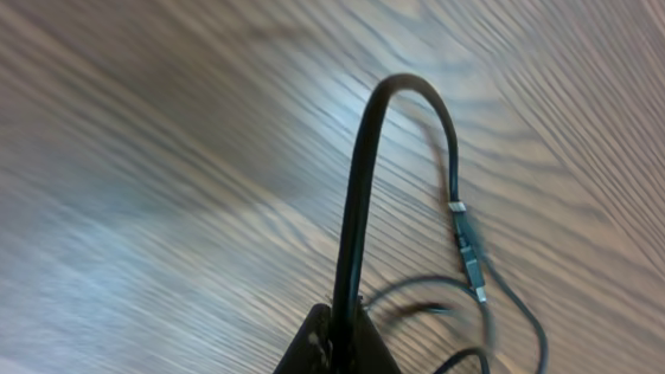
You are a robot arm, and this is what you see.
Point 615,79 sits 219 mm from the camera.
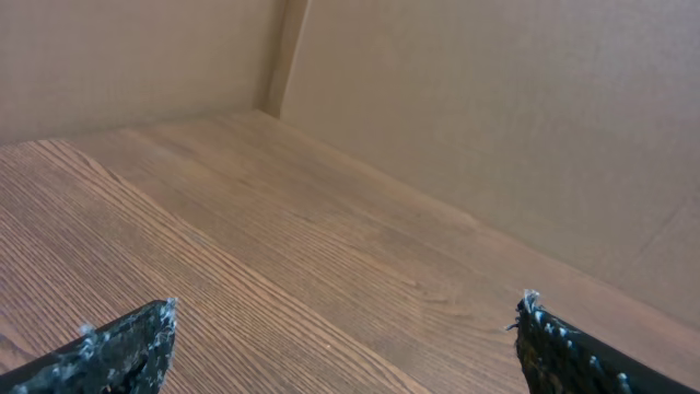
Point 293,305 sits 328 mm from the camera.
